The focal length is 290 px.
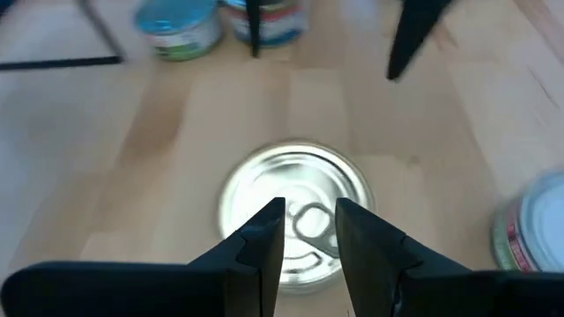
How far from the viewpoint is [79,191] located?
21.8 cm

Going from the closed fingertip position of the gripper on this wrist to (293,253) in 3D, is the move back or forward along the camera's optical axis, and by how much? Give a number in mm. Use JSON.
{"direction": "forward", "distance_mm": 62}

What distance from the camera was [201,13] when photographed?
274 millimetres

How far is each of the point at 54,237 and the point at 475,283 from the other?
0.821 ft

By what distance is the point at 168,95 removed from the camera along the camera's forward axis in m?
0.266

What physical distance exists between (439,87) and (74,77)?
1.165 feet

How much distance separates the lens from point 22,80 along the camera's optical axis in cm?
29.9

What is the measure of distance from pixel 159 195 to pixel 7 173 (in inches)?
5.47

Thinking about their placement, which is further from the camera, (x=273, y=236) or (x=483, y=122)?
(x=483, y=122)

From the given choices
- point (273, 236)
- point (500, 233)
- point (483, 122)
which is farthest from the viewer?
point (483, 122)

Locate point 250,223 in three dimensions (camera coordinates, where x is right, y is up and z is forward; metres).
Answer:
(-0.010, -0.017, 0.080)

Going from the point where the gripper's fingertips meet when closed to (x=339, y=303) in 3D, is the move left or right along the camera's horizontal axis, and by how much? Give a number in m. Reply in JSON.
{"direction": "right", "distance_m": 0.021}

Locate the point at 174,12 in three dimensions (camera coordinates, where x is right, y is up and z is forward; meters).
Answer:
(-0.110, 0.148, 0.281)

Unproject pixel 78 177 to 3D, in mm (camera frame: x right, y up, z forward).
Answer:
(-164, -13, 225)

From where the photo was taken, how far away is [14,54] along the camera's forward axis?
32.5 centimetres

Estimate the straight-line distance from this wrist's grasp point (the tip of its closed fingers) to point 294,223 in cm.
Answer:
7.3

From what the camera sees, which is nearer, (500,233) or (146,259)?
(500,233)

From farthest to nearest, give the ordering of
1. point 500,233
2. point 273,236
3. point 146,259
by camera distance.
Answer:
point 146,259, point 500,233, point 273,236

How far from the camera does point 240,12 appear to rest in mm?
268

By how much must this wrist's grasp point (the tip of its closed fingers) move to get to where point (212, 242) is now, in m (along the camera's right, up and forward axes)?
(-0.057, -0.034, 0.077)

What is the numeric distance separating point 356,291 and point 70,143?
269mm

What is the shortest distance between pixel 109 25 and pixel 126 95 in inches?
5.31

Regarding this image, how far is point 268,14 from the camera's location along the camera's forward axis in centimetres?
26.4

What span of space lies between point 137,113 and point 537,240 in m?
0.296

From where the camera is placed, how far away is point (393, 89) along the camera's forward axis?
0.800 ft

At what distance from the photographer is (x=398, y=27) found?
0.514 feet

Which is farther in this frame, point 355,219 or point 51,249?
point 51,249
